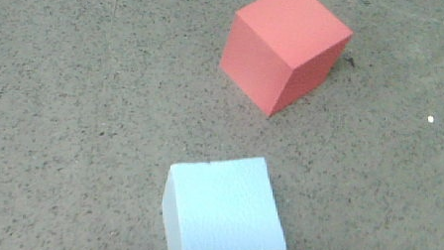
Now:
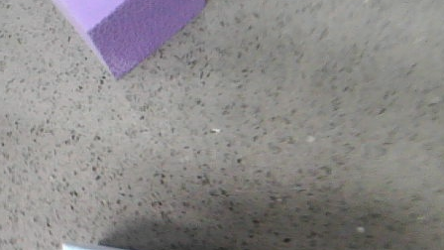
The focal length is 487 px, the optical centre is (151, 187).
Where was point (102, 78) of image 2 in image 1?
out of view
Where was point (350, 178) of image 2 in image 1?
out of view
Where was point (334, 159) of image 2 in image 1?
out of view
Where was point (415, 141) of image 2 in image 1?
[18, 90]
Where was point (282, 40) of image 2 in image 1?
out of view
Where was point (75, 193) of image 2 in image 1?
out of view
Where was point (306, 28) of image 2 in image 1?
out of view
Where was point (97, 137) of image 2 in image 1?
out of view
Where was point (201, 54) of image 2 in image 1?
out of view
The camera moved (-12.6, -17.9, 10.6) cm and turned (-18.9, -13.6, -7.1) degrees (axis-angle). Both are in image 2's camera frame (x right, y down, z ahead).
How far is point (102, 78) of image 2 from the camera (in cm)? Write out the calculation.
Same point in image 1: out of view, so can't triangulate
Depth by eye ≈ 26.0 cm
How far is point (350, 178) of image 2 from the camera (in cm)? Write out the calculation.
Same point in image 1: out of view, so can't triangulate
Depth by eye ≈ 23.9 cm
